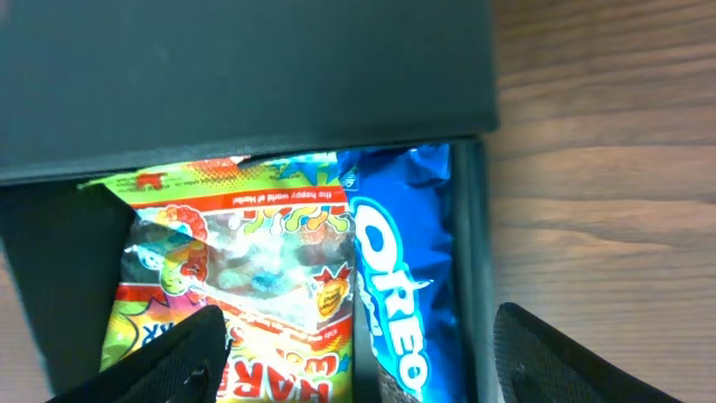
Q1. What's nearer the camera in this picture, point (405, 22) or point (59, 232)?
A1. point (405, 22)

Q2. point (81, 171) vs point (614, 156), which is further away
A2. point (614, 156)

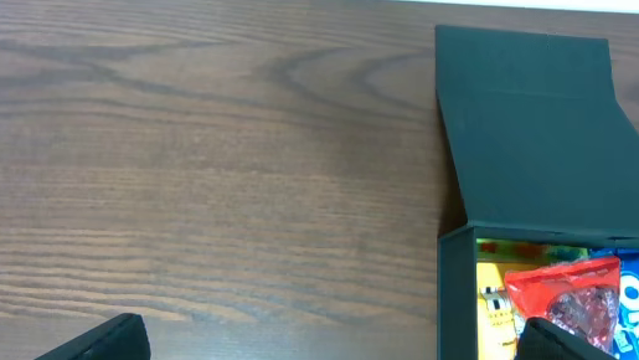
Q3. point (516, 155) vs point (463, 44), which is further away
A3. point (463, 44)

